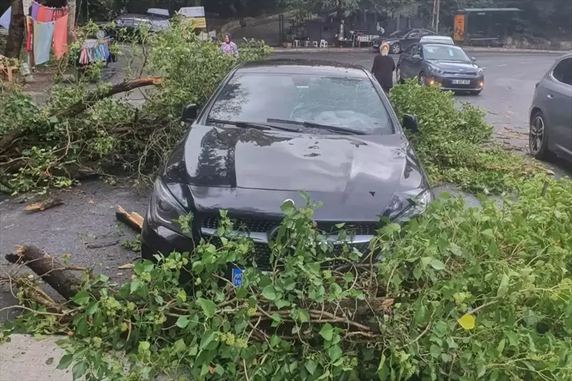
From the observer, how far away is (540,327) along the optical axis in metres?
3.10

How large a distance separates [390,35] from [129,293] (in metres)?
38.6

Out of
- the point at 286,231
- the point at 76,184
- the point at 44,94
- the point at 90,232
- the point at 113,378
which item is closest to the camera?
the point at 113,378

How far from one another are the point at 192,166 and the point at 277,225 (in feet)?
2.90

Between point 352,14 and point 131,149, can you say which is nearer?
point 131,149

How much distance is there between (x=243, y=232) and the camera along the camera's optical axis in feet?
11.2

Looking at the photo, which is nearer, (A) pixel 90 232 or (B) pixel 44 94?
(A) pixel 90 232

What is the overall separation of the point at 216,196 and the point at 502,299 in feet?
5.62

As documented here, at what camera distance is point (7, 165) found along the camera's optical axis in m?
6.39

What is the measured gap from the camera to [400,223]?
352 centimetres

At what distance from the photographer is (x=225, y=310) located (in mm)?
2816

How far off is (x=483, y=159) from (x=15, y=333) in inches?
241

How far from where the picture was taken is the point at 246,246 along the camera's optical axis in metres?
2.96

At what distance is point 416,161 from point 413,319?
1.90 metres

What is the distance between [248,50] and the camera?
8516mm

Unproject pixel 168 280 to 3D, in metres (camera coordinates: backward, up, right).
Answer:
(-3.00, -0.46, -0.60)

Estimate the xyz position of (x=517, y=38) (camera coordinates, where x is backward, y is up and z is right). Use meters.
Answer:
(-48.91, 12.67, 19.26)

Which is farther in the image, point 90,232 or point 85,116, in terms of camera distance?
point 85,116

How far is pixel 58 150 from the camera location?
6.45 metres

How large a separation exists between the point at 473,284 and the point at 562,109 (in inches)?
242

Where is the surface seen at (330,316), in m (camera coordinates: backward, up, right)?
(-2.90, -0.62, 0.22)

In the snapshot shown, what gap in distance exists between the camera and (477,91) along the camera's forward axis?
58.5 feet

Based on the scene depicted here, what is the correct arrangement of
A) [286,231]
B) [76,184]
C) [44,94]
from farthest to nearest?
1. [44,94]
2. [76,184]
3. [286,231]
